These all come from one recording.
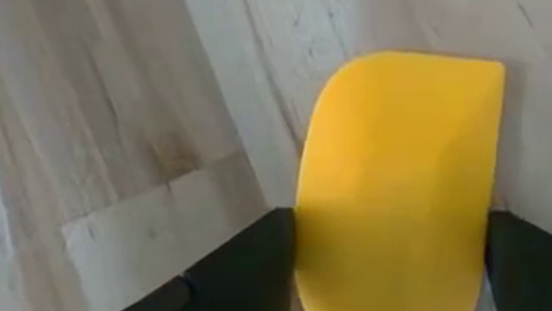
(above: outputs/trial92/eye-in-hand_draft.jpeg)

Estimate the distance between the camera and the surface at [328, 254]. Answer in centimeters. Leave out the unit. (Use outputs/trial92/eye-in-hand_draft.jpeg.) 9.5
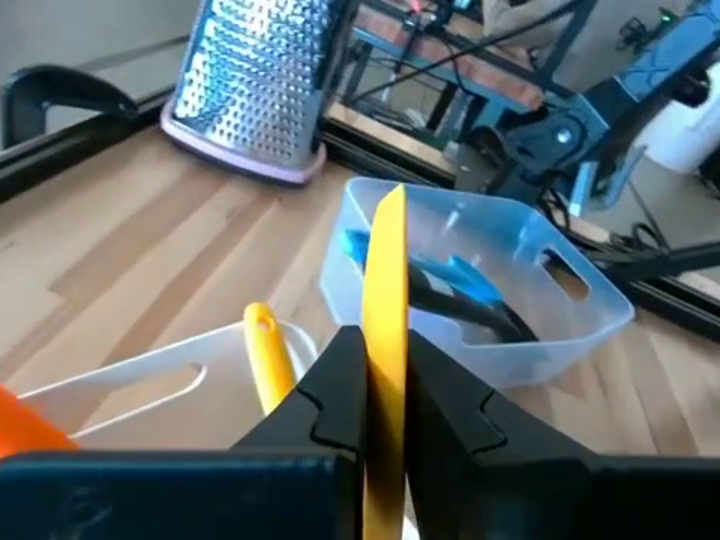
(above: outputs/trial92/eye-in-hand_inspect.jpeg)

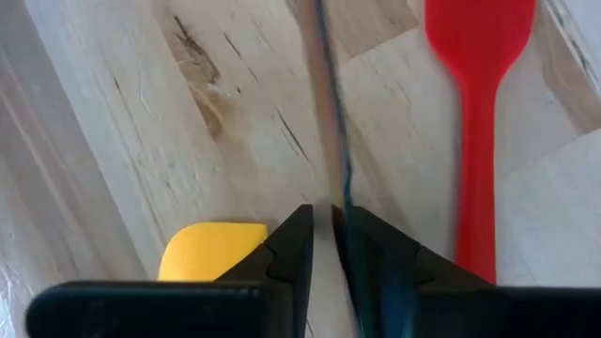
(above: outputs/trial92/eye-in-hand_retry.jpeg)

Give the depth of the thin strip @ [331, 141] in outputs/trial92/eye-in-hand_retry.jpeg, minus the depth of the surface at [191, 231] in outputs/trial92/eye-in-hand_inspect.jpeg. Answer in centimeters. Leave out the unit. -24.9
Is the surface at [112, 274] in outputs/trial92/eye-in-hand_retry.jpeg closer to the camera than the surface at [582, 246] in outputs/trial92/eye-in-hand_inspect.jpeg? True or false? true
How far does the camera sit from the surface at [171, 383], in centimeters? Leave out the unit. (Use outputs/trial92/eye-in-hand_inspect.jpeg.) 25.3
